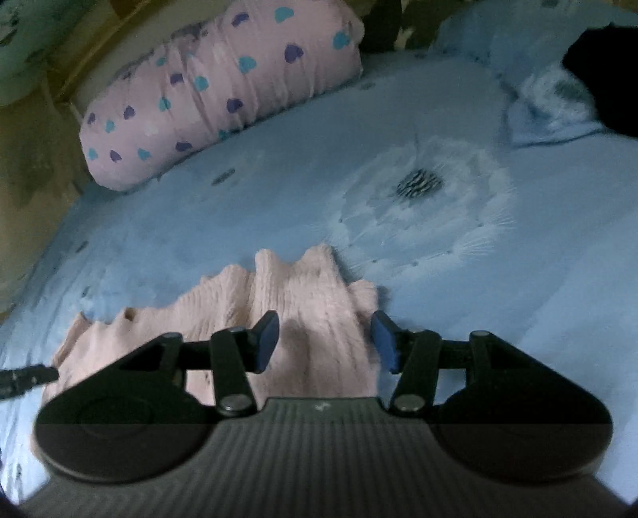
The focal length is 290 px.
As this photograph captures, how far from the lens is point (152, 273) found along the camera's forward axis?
0.359 m

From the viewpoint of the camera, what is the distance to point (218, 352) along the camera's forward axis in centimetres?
7.9

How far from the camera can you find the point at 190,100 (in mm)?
592

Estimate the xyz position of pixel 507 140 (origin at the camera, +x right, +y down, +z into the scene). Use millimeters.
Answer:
(189, -107, 250)

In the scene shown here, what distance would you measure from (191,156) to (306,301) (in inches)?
27.86

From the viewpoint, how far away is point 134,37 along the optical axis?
0.881 metres

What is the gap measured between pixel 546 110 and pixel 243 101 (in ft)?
1.954

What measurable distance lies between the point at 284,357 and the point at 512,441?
0.428 ft

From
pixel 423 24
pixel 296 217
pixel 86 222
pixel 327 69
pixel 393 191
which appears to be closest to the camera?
pixel 393 191

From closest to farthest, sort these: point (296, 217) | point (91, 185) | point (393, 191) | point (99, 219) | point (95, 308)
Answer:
point (393, 191) → point (296, 217) → point (95, 308) → point (99, 219) → point (91, 185)

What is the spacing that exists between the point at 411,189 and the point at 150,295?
324 millimetres

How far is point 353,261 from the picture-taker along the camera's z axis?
0.755 ft

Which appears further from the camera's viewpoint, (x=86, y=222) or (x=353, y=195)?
(x=86, y=222)

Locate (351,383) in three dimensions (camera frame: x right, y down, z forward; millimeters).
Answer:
(14, 66, 131)

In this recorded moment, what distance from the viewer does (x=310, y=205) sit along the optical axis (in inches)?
12.27

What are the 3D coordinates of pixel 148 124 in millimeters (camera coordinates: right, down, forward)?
(-446, -307, 623)

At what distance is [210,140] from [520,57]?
0.702 m

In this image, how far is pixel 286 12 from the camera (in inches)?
18.81

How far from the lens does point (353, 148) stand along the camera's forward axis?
37.0 centimetres

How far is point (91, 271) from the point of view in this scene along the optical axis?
0.498 m

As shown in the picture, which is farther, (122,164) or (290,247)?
(122,164)

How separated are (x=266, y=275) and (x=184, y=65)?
658mm

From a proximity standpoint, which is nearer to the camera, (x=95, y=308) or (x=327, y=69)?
(x=95, y=308)
